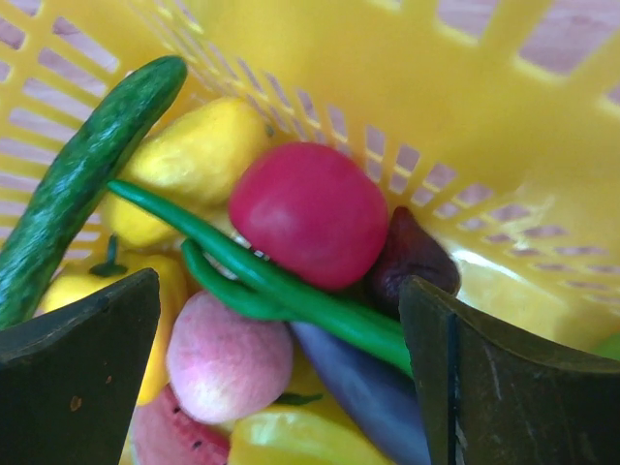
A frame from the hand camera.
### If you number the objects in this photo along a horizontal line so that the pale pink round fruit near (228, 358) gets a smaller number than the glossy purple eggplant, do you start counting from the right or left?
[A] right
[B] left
[B] left

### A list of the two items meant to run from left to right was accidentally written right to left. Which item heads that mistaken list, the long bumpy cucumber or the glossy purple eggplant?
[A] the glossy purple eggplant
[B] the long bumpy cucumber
[A] the glossy purple eggplant

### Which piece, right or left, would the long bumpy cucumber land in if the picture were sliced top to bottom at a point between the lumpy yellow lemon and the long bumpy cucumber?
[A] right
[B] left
[B] left

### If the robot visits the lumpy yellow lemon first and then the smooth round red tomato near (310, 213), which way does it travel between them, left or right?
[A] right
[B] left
[A] right

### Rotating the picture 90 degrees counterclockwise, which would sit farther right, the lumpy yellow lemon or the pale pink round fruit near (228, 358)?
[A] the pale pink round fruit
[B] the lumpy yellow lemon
[A] the pale pink round fruit

